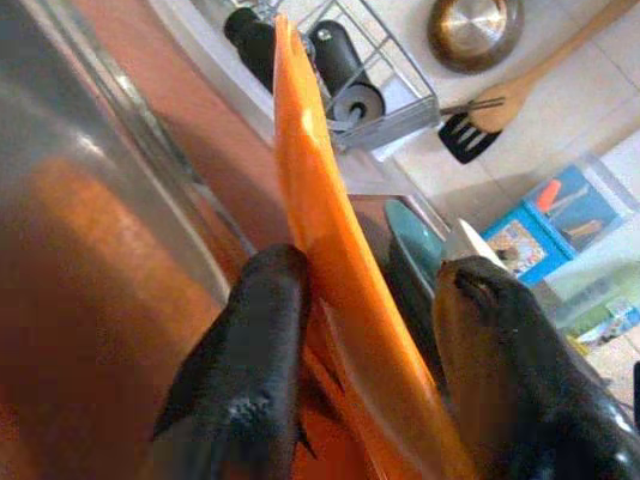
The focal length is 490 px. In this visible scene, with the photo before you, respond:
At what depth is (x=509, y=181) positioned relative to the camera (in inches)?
29.66

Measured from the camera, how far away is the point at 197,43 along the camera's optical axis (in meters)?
0.344

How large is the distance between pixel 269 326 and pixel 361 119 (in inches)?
19.41

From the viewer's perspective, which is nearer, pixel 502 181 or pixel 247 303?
pixel 247 303

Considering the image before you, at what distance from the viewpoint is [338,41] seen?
1.923 feet

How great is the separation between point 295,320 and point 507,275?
0.038 m

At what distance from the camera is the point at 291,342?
6.8cm

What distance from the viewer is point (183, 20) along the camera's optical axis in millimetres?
347

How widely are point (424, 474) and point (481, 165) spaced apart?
2.459 feet

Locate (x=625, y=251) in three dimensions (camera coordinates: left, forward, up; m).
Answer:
(-0.437, 0.680, -0.017)

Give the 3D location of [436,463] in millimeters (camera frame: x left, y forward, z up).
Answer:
(-17, 71, -33)

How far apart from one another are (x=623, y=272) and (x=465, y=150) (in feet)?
0.949

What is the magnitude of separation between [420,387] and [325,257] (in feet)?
0.089

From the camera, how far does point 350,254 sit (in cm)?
8.3

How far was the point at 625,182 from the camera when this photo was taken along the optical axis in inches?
26.59

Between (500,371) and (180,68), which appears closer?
(500,371)

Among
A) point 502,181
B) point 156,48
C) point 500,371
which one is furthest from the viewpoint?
point 502,181

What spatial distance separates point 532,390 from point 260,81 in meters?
0.339

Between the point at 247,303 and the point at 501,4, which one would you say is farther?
the point at 501,4

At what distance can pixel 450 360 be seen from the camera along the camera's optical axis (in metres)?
0.083

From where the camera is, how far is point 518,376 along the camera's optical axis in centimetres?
6.4

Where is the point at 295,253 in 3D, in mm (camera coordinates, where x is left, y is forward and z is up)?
(4, 87, -2)

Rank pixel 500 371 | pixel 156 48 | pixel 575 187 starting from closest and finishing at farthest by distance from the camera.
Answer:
1. pixel 500 371
2. pixel 156 48
3. pixel 575 187
